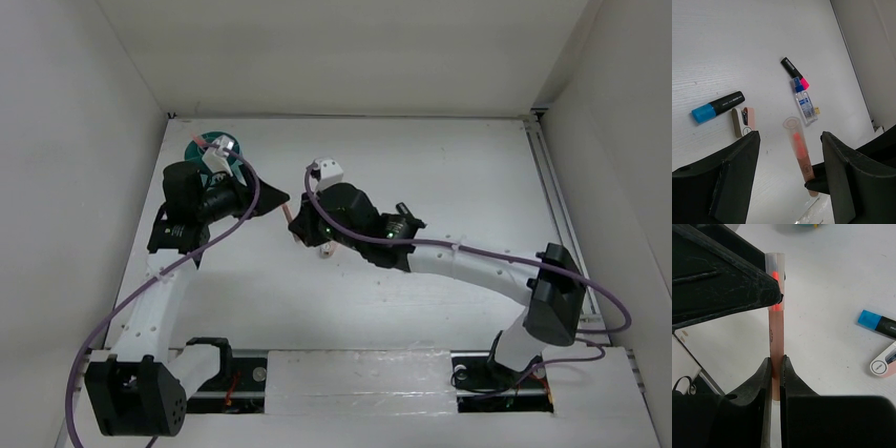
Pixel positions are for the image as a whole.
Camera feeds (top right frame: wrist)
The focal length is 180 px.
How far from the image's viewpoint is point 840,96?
657 millimetres

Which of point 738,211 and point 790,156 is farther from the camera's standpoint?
point 790,156

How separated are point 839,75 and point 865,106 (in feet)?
0.711

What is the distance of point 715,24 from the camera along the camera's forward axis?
0.393 meters

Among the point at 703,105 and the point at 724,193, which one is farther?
the point at 703,105

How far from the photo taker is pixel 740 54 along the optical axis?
1.371ft

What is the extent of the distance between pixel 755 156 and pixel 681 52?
11.43 inches

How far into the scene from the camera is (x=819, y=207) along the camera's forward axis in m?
0.472

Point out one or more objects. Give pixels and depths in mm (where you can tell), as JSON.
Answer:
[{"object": "clear blue-capped bottle", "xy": [805, 105]}, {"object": "tiny tan block", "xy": [817, 111], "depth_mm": 540}, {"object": "blue-ended black marker", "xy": [718, 106], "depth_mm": 343}, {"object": "pink-ended marker", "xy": [795, 73], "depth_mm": 502}, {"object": "pink-white eraser", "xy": [743, 122], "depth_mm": 361}, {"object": "table", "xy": [716, 46], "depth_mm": 385}]

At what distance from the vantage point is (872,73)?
802 mm

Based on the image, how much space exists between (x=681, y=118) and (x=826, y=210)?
42.4 centimetres

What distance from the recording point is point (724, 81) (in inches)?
14.95

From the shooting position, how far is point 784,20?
1.774 feet

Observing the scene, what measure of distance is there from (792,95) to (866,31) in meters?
0.531

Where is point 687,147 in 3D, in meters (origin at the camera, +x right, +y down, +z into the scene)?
(-0.160, 0.059, 0.313)

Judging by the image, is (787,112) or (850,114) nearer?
(787,112)

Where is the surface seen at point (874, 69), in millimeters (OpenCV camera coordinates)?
(407, -190, 790)

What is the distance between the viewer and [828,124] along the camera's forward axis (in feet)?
1.888
